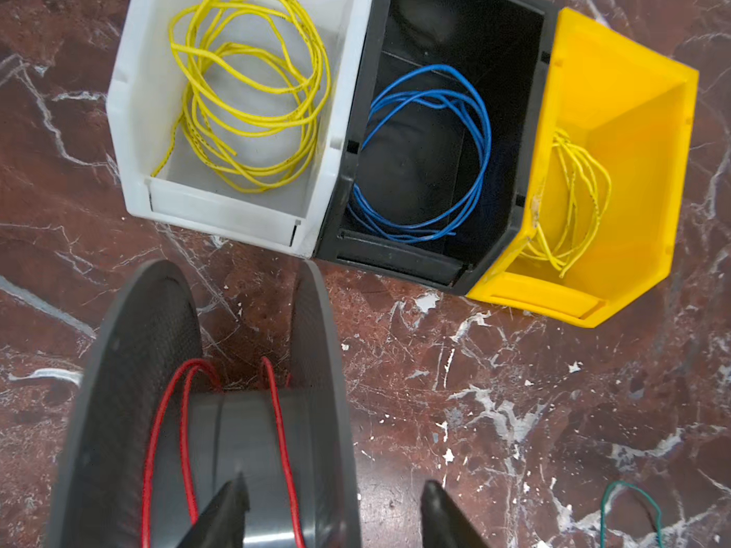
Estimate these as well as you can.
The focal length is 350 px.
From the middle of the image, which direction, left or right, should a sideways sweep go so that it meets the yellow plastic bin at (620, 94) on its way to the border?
right
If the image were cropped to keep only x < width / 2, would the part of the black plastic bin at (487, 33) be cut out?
yes
